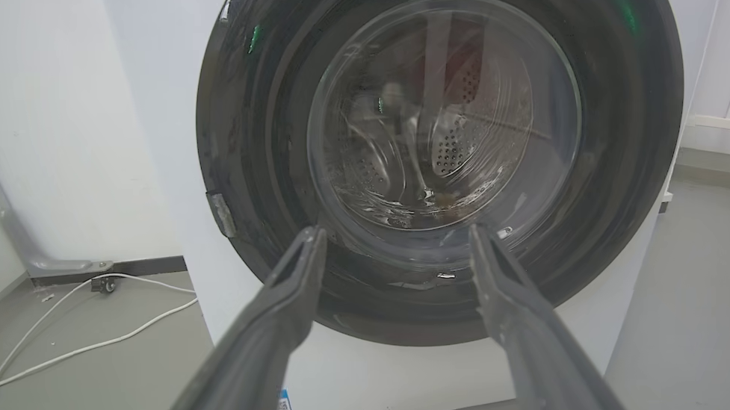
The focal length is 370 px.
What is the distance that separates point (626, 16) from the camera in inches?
12.38

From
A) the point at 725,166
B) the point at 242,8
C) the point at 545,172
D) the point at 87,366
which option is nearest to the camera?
the point at 242,8

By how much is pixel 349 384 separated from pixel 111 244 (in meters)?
0.904

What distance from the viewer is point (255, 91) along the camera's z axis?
343 millimetres

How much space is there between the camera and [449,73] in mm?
407

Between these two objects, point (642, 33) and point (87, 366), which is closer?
point (642, 33)

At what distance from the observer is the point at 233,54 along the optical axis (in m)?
0.323

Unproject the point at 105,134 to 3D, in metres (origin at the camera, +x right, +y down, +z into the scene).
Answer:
(-0.635, -0.173, 0.967)

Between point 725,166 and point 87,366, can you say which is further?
point 725,166

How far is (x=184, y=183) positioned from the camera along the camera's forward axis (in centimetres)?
39.9

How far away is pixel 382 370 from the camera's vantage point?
1.788 ft

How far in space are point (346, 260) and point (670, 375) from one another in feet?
2.142

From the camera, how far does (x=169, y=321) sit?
960 millimetres

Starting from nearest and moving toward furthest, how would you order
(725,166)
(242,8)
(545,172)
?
(242,8) → (545,172) → (725,166)

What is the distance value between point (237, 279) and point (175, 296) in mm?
729

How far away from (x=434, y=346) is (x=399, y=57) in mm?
363

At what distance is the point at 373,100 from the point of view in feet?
1.370

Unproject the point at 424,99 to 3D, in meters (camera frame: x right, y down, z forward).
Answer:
(0.070, -0.122, 0.424)

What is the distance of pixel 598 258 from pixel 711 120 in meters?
1.499

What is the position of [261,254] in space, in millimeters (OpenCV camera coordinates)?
(-108, 53, 406)

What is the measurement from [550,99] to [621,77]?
72mm

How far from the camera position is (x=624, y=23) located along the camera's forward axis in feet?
1.048
